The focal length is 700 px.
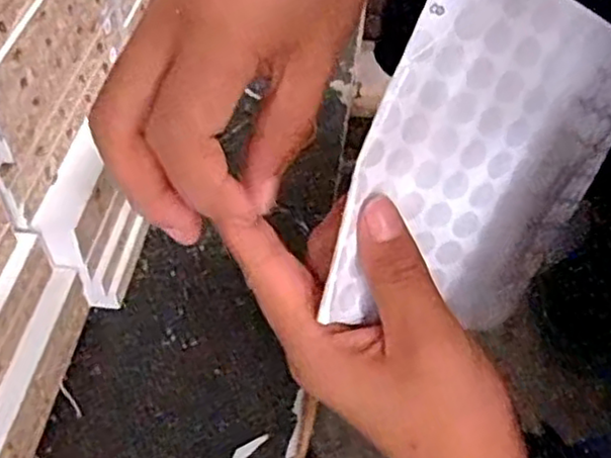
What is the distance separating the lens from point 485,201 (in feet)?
0.793

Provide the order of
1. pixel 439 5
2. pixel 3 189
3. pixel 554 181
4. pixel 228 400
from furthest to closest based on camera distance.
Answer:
pixel 228 400
pixel 3 189
pixel 554 181
pixel 439 5

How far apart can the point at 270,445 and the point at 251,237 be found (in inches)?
7.02

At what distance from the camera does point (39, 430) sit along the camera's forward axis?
375 mm

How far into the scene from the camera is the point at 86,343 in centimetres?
41.3

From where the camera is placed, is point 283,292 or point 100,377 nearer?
point 283,292

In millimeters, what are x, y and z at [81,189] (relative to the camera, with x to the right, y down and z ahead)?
(-121, -21, 387)

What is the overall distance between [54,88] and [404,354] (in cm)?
24.8

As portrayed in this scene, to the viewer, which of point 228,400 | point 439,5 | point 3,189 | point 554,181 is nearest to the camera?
point 439,5

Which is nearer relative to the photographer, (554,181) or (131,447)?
(554,181)

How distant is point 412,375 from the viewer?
22.2 cm

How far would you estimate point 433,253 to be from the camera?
0.815 ft

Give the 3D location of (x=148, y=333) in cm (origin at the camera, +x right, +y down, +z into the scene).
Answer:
(-9.2, 6.1, 41.7)

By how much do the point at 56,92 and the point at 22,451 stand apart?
0.187 meters

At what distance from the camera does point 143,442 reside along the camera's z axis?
37.4 centimetres

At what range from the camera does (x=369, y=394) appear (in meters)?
0.225

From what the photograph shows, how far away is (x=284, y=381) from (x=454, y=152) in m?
0.207

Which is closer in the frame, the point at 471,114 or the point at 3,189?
the point at 471,114

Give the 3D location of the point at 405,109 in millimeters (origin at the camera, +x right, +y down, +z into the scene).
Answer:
(32, -38, 222)

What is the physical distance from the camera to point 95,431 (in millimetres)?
379

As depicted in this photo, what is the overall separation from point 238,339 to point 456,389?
211 mm

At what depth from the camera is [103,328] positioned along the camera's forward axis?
0.419 meters

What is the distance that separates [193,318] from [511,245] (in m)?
0.218
